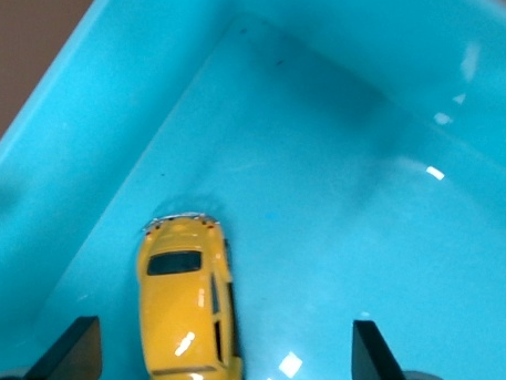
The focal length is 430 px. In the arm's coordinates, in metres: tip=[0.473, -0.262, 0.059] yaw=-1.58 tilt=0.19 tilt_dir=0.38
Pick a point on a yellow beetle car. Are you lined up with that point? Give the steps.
Yellow beetle car: at (187, 321)
Spot straight below the gripper: (245, 293)
Gap right in the picture ≈ -0.024 m
Gap up in the picture ≈ -0.005 m
Picture right, in the arm's axes = (cos(yaw), sin(yaw)) = (cos(-1.58), sin(-1.58)) = (-0.009, -1.000)
Picture up, in the arm's axes = (-sin(yaw), cos(yaw)) = (1.000, -0.009)
Move = gap right × picture right + gap up × picture up = -0.024 × (-0.009, -1.000) + (-0.005) × (1.000, -0.009) = (-0.005, 0.024) m
New position = tip + move = (0.473, -0.262) + (-0.005, 0.024) = (0.468, -0.238) m
Length of the move = √((-0.005)² + 0.024²) = 0.025 m
Lined up (within 0.02 m)? 0.025 ≥ 0.02, so no
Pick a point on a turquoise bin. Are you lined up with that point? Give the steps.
Turquoise bin: at (392, 141)
Spot straight below the gripper: (245, 293)
Gap right in the picture ≈ 0.078 m
Gap up in the picture ≈ 0.079 m
Picture right, in the arm's axes = (cos(yaw), sin(yaw)) = (cos(-1.58), sin(-1.58)) = (-0.009, -1.000)
Picture up, in the arm's axes = (-sin(yaw), cos(yaw)) = (1.000, -0.009)
Move = gap right × picture right + gap up × picture up = 0.078 × (-0.009, -1.000) + 0.079 × (1.000, -0.009) = (0.078, -0.079) m
New position = tip + move = (0.473, -0.262) + (0.078, -0.079) = (0.551, -0.341) m
Length of the move = √(0.078² + (-0.079)²) = 0.111 m
Lined up (within 0.02 m)? 0.111 ≥ 0.02, so no
